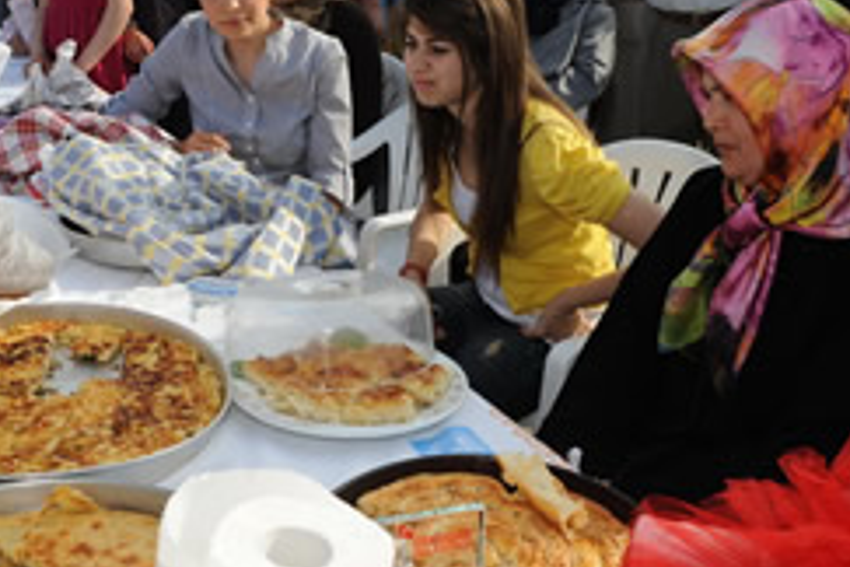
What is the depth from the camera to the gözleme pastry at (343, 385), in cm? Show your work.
Edges: (236, 372), (450, 385)
Real size across the view ≈ 39.1 cm
Size in the image = √((450 − 236)² + (385 − 372)²) = 214 px
Focal length ≈ 1060 px
Depth = focal length × real size / size in the image = 1060 × 39.1 / 214 = 193.7 cm
